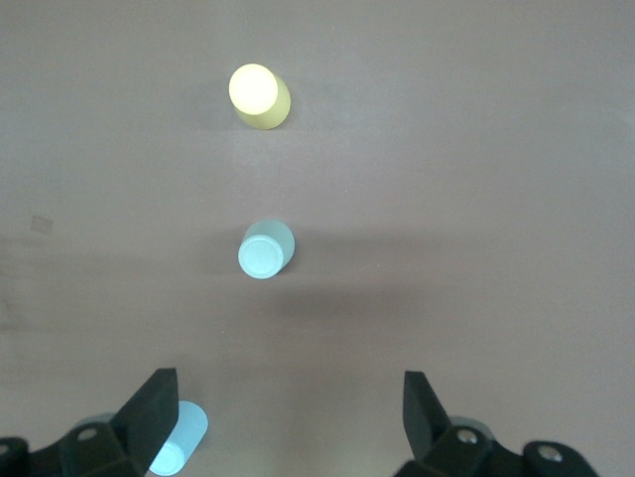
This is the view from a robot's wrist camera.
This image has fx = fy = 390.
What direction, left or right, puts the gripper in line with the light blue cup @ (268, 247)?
Left.
